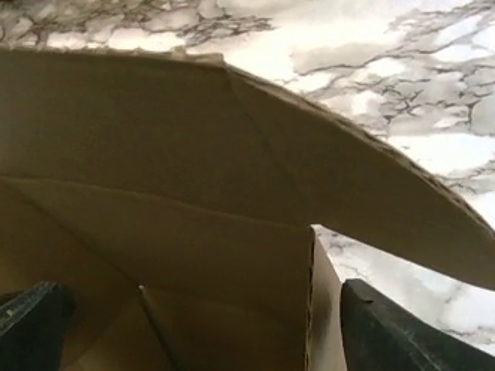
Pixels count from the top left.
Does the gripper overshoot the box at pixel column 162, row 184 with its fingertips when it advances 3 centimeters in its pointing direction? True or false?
true
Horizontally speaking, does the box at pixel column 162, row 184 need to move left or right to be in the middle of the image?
right
